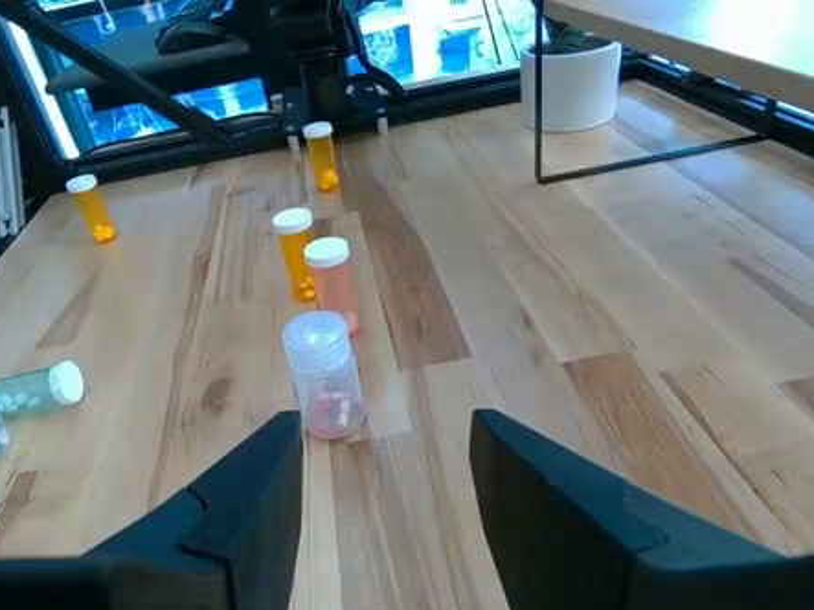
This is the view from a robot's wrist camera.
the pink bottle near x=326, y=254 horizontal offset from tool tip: 2.0 centimetres left
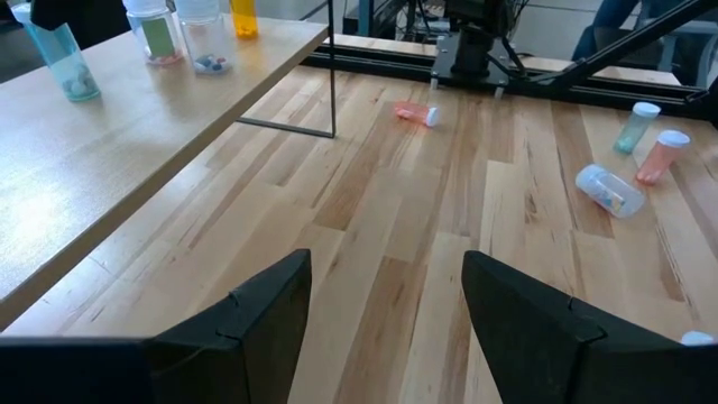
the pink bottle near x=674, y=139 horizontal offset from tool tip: 32.8 centimetres right
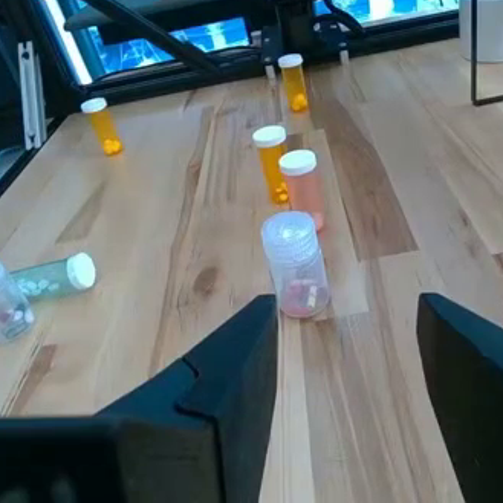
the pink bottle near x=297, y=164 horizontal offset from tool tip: 2.0 centimetres left
